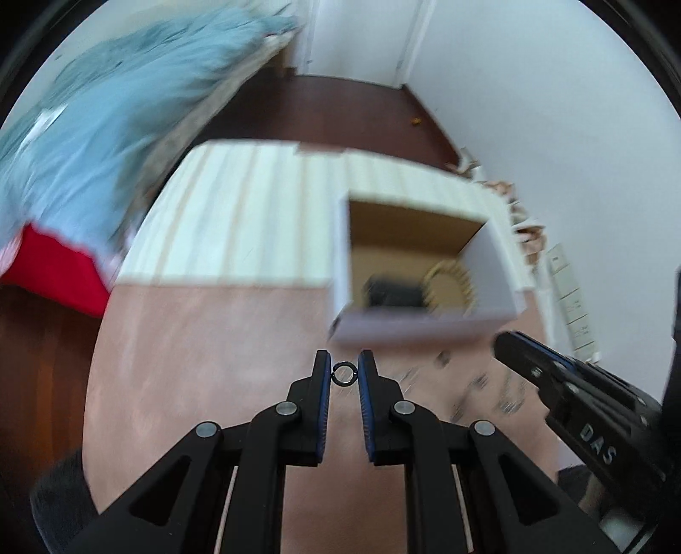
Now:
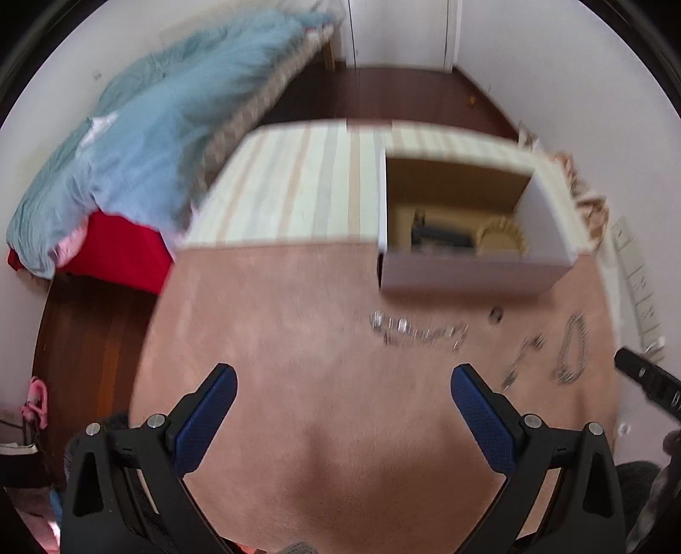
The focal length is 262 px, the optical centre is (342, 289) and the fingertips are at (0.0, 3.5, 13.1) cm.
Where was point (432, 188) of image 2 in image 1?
[383, 232]
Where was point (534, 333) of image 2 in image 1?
[479, 373]
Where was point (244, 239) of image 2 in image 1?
[186, 275]
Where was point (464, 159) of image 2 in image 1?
[418, 204]
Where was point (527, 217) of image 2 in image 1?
[475, 264]
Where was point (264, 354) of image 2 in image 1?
[215, 404]
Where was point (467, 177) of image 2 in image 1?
[419, 221]
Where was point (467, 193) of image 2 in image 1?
[418, 237]
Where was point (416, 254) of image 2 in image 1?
[372, 315]
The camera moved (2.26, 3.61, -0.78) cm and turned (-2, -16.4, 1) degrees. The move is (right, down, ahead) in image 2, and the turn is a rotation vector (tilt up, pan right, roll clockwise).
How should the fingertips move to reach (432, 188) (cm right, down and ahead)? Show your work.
Match in image 1: (383, 232)
Lens distortion: too large to triangulate
Depth by eye ≈ 26.2 cm
Right of the camera ≈ 10.0 cm
Down from the camera ≈ -11.1 cm
From the fingertips = (right, down, depth) - fingertips = (10.0, -11.1, 26.2) - (0.0, 3.5, 13.1) = (10.0, -14.6, 13.1) cm
Between the fingers? no
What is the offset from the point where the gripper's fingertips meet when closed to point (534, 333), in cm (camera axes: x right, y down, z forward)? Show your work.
Match in image 1: (479, 373)
Lens distortion: too large to triangulate
Depth by eye ≈ 20.7 cm
Right of the camera ≈ 19.3 cm
Down from the camera ≈ 4.4 cm
From the fingertips = (right, down, depth) - fingertips = (19.3, 4.4, 20.7) - (0.0, 3.5, 13.1) = (19.3, 0.9, 7.6) cm
Between the fingers? no
